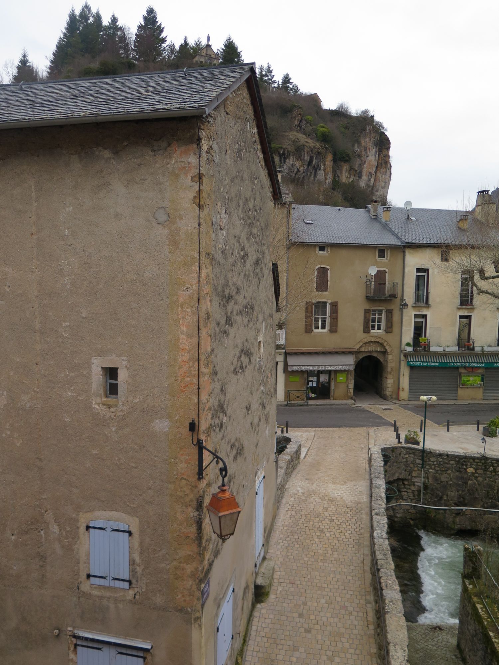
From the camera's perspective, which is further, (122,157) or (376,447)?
(376,447)

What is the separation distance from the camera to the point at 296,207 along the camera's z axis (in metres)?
24.3

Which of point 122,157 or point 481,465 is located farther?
point 481,465

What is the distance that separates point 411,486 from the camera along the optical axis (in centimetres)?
1588

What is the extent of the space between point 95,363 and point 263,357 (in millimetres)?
4261

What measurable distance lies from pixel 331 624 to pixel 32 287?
7.05 metres

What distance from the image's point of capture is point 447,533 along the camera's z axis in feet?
50.2

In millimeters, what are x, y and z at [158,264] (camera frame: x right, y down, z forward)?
(-947, -712, 4637)

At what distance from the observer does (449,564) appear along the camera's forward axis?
13352 millimetres

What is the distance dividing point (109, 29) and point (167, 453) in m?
72.5

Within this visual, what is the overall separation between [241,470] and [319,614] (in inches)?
126

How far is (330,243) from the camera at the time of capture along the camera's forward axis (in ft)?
74.2

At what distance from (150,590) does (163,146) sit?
15.4 ft

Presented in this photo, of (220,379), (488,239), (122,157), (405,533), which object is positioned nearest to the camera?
(122,157)

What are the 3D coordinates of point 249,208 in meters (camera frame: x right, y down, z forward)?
(-0.01, -1.89, 6.80)

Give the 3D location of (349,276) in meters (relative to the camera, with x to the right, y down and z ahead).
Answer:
(5.17, -2.89, 23.11)

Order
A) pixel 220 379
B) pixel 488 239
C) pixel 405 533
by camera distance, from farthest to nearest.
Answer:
pixel 488 239
pixel 405 533
pixel 220 379

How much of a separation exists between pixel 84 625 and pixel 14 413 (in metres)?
2.50

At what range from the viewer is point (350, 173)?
53531 millimetres

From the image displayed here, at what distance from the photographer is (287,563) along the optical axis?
9031 mm

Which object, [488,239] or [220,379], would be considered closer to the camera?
[220,379]

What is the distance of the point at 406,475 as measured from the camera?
15789 mm

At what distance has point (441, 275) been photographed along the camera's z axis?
23578mm
